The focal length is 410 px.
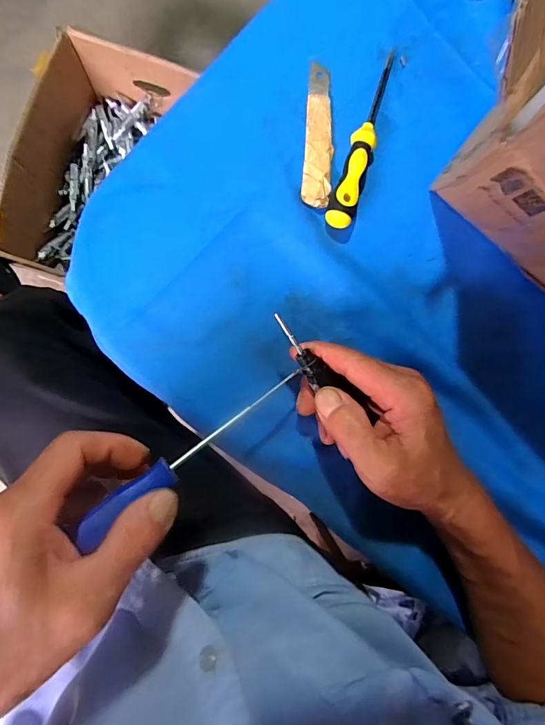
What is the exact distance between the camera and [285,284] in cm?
32.3

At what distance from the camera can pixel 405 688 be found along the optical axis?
10.75 inches

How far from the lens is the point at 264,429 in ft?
1.039

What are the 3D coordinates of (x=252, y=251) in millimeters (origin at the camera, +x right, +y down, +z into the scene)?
(-16, -87, 319)

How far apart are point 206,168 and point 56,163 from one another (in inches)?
26.66

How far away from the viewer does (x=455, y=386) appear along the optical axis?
0.333m

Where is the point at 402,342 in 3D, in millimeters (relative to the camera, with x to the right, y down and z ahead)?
(105, -16, 329)

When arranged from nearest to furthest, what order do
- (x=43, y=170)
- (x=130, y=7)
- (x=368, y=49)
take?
(x=368, y=49) → (x=43, y=170) → (x=130, y=7)

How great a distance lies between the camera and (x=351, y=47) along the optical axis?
0.333m

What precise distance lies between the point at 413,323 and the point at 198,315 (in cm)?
17.3

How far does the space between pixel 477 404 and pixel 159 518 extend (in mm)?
260

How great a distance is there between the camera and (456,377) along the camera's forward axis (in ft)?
1.095

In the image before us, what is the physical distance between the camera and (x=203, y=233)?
1.030ft

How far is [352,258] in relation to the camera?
1.077 feet

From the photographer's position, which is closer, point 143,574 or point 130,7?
point 143,574

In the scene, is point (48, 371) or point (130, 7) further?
point (130, 7)

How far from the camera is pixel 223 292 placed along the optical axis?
316 mm

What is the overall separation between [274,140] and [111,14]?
960mm

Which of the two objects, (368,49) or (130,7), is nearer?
(368,49)

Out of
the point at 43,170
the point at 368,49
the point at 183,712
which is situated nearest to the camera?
the point at 183,712

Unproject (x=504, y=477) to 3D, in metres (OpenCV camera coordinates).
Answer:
(0.191, 0.094, 0.335)

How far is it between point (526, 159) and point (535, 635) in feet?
1.017

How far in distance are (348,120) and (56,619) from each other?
1.239ft
